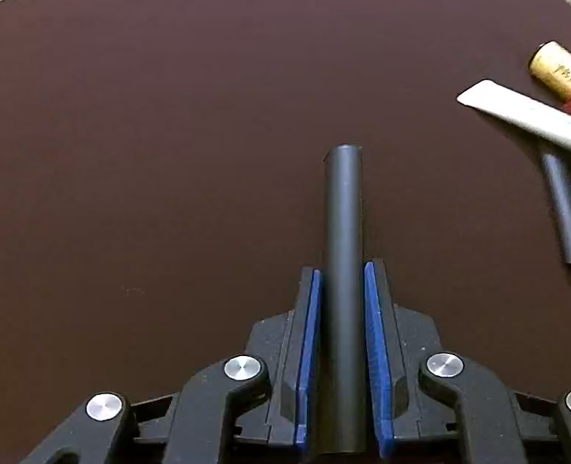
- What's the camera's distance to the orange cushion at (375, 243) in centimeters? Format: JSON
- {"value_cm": null}
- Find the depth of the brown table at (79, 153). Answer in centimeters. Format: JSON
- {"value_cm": 19.1}
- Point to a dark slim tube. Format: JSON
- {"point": [343, 205]}
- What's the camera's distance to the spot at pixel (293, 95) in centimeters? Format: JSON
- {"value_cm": 21.4}
